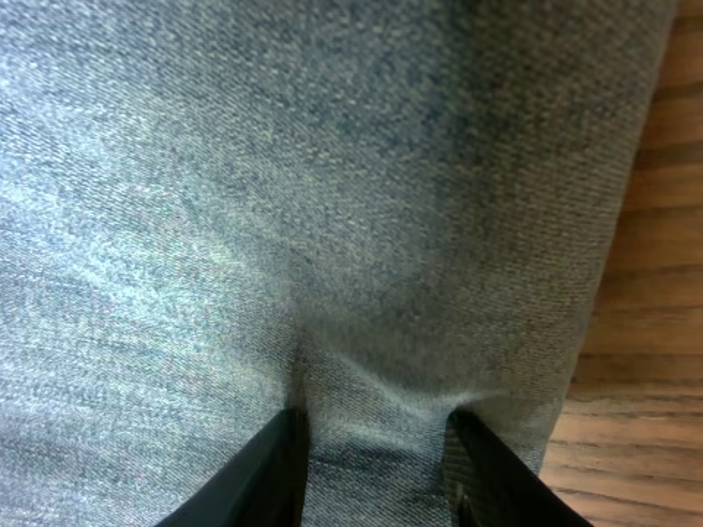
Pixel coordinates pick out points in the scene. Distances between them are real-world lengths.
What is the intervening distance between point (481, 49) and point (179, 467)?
0.356 feet

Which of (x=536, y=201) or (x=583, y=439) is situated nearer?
(x=536, y=201)

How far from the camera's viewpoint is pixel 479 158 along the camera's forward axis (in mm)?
70

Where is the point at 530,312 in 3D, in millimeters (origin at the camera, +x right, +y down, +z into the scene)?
(31, 8, 81)

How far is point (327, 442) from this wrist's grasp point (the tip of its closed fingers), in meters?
0.011

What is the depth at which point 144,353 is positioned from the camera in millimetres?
102

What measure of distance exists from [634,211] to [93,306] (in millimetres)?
102

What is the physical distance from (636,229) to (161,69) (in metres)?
0.077

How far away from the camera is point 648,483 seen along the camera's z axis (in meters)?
0.093

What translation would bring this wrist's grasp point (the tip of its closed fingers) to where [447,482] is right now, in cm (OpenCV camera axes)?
(1.5, 1.1, 0.2)

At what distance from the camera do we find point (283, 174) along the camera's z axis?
0.078m

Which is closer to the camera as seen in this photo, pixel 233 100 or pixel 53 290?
pixel 233 100

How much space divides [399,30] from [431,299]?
0.139 feet

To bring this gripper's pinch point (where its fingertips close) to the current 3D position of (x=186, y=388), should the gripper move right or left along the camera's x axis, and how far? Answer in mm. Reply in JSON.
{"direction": "left", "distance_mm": 39}

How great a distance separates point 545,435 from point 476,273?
0.040 metres

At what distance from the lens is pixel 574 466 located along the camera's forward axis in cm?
9.6

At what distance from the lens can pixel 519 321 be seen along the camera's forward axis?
0.081 m

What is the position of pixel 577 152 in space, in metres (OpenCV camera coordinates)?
(0.033, -0.016, 0.068)

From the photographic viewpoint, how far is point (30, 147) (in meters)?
0.084

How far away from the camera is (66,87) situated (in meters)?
0.077

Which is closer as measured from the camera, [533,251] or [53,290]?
[533,251]

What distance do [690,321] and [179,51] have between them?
92 mm

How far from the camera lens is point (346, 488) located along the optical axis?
105 millimetres

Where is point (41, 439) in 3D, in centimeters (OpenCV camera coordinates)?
(-7.5, 4.3, 11.8)

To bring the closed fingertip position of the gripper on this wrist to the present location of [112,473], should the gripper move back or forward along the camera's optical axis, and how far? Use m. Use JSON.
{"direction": "forward", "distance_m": 0.023}
